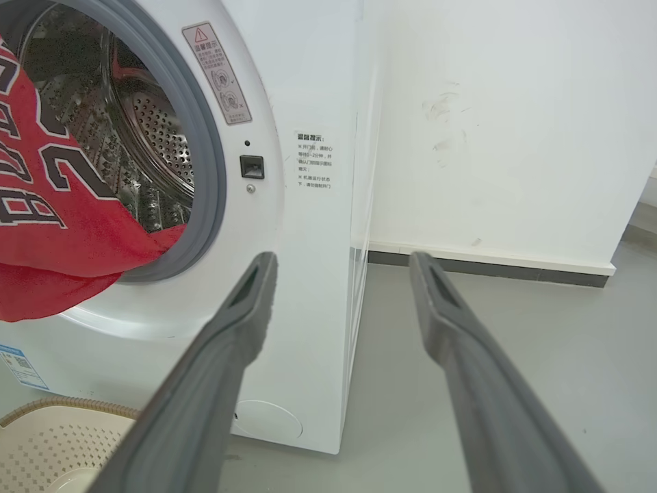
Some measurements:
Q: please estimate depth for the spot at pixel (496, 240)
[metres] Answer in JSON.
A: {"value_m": 0.921}
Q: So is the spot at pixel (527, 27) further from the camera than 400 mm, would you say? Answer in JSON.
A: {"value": true}
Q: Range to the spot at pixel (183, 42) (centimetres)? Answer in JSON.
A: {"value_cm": 27.8}
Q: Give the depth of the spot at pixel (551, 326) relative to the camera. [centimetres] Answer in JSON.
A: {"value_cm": 80.9}
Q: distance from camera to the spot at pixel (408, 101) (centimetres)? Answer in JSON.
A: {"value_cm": 80.6}
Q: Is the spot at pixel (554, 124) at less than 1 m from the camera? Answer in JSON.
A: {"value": true}
